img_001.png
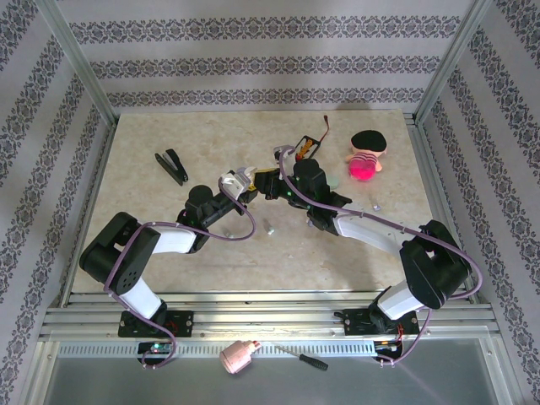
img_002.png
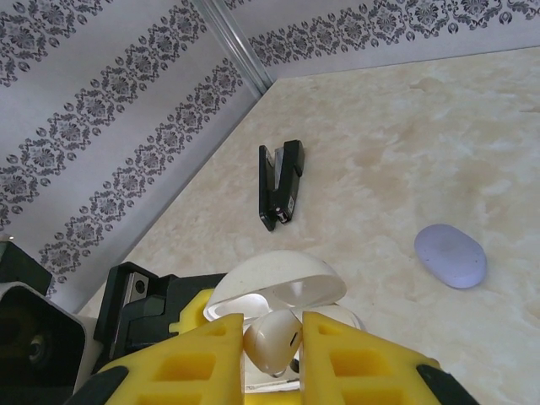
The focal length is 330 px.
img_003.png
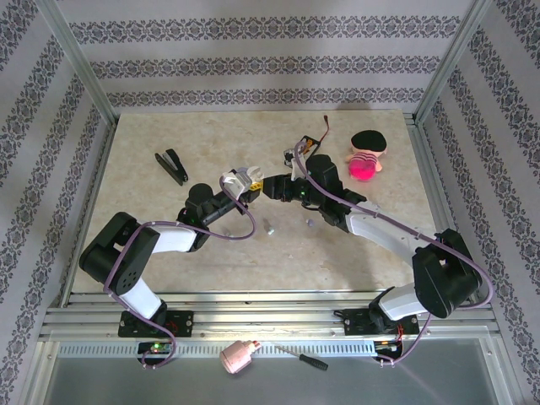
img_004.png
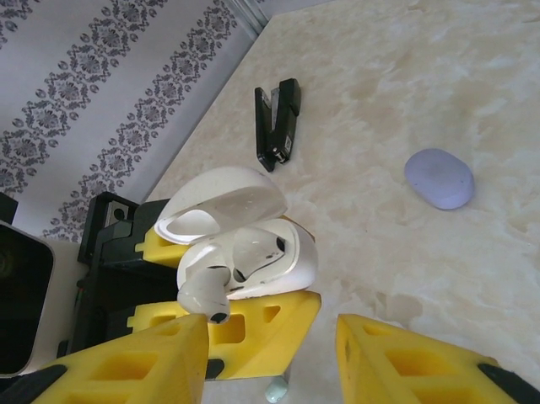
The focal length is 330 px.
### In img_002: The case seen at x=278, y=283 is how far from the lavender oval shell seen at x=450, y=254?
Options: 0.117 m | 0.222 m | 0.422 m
0.222 m

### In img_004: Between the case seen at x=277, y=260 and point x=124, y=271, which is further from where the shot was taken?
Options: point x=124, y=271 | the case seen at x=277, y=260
point x=124, y=271

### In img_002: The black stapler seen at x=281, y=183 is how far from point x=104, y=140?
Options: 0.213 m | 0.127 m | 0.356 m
0.356 m

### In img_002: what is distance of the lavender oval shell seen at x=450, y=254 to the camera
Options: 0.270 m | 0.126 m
0.270 m

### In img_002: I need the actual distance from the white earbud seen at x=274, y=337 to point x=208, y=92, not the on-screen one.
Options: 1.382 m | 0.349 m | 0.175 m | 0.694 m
0.694 m

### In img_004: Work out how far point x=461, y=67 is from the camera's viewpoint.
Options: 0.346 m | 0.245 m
0.346 m

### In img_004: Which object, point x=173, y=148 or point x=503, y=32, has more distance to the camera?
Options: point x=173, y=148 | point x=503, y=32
point x=173, y=148

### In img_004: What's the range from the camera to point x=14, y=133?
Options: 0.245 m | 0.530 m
0.530 m

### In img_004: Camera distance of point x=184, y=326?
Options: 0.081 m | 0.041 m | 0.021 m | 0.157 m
0.081 m

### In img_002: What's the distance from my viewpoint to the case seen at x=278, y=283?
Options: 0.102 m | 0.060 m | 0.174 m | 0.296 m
0.102 m

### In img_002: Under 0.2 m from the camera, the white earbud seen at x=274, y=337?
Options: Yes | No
Yes

